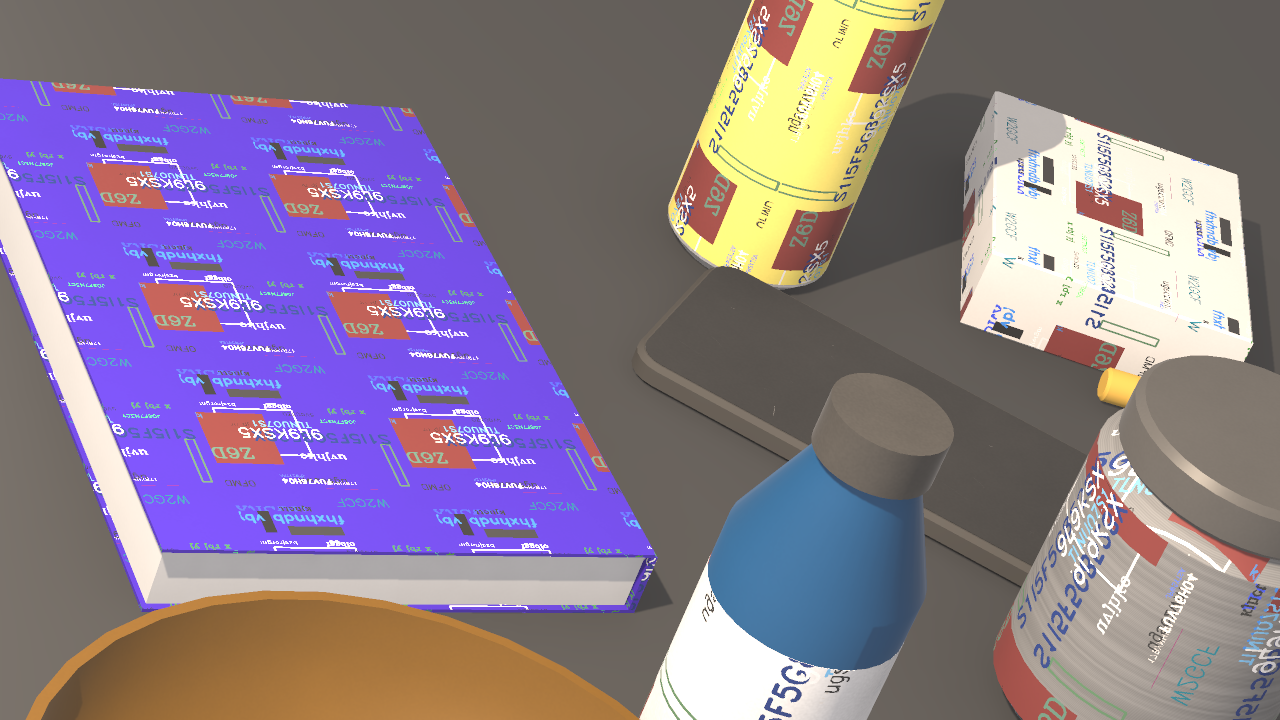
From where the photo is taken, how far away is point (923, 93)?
130.3 cm

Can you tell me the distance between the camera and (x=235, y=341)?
3.322 feet

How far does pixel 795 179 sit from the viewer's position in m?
1.136

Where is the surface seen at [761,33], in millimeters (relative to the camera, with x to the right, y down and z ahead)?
(36, -97, 1124)

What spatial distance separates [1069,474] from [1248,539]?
0.157 metres

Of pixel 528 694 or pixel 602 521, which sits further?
pixel 602 521

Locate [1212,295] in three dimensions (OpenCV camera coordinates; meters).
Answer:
(0.181, -0.020, 1.195)

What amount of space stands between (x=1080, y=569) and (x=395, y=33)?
1.095ft

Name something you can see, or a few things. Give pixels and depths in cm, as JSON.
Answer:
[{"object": "box", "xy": [1099, 244], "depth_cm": 119.8}, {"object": "phone", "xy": [787, 379], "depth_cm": 111.2}]

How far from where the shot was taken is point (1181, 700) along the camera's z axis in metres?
0.993

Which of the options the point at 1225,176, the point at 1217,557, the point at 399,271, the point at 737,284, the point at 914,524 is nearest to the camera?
the point at 914,524

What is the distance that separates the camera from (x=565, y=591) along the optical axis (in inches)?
39.26

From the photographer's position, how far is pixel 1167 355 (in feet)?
3.891

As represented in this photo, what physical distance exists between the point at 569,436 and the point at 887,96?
0.553ft

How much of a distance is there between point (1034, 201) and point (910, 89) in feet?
0.361

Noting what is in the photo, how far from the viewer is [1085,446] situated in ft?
3.783

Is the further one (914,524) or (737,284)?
(737,284)

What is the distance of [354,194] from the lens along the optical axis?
109.1 centimetres
